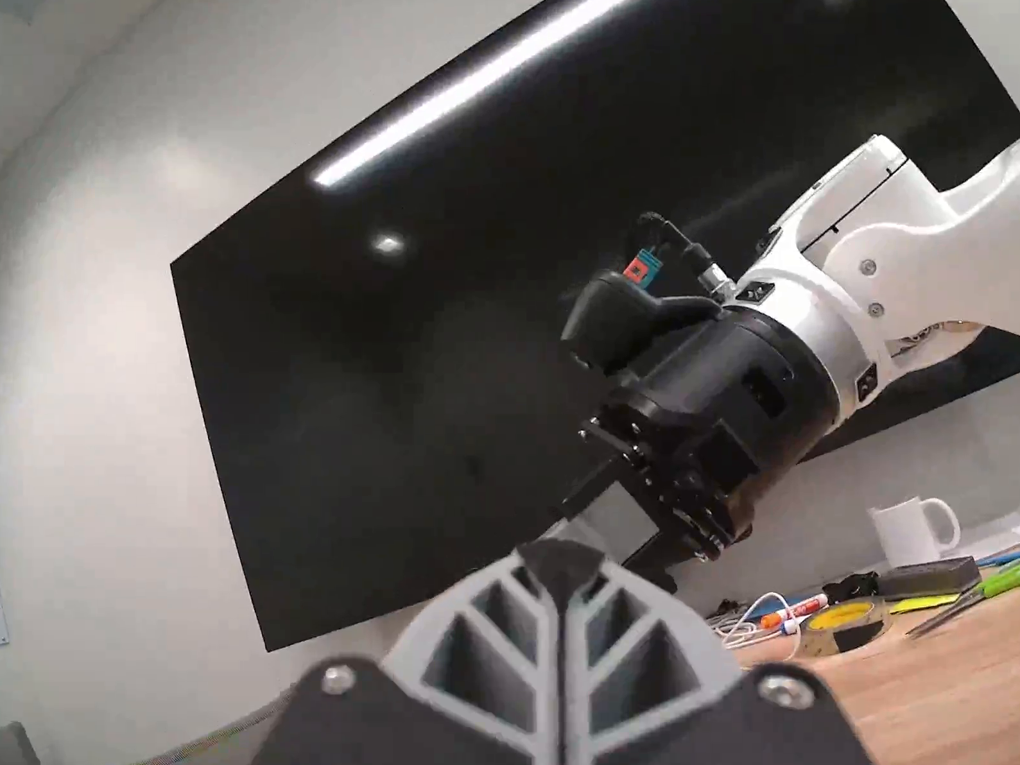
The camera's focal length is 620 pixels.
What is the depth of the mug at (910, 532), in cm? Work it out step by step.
Physical span ≈ 11.9 cm
Endpoints: (879, 541), (957, 520)
Apparent span = √((957 - 879)² + (541 - 520)²) = 81 px
Depth = focal length · physical span / apparent span = 620 · 11.9 / 81 = 91.1 cm
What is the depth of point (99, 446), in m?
1.687
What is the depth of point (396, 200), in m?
1.196
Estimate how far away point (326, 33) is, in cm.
148.2
